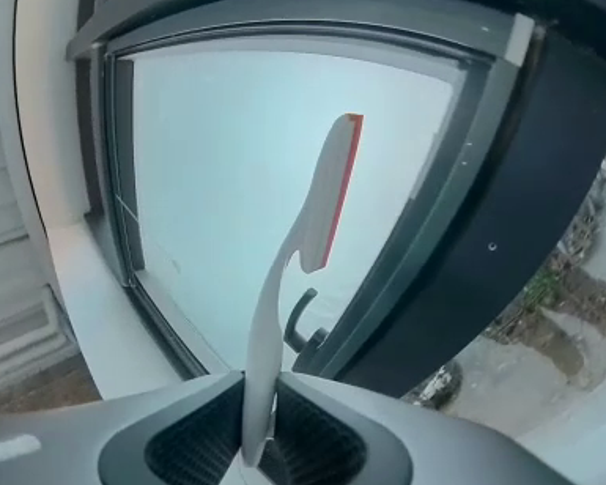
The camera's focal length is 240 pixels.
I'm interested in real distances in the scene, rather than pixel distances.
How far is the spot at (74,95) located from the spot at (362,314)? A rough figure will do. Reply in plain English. roughly 136 centimetres
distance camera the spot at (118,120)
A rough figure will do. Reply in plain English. 48 centimetres or so.
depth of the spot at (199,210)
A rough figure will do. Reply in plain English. Somewhere near 46 centimetres.
